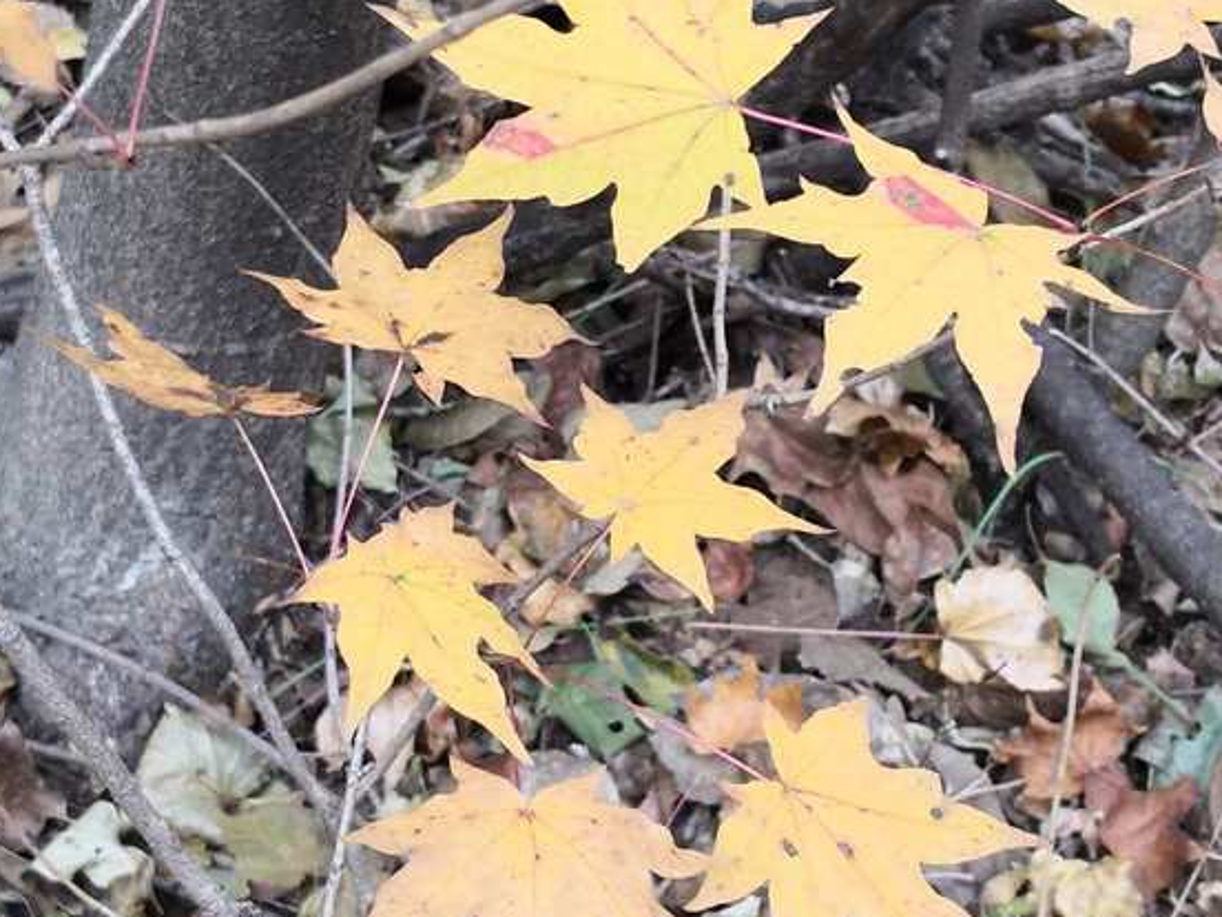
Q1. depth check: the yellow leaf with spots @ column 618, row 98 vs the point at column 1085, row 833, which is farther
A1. point at column 1085, row 833

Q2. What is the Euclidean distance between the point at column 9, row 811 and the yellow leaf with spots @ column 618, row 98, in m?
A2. 0.343

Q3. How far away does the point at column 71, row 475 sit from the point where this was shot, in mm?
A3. 679

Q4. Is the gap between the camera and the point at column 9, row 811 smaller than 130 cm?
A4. Yes.

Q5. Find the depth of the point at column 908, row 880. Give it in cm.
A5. 44.5

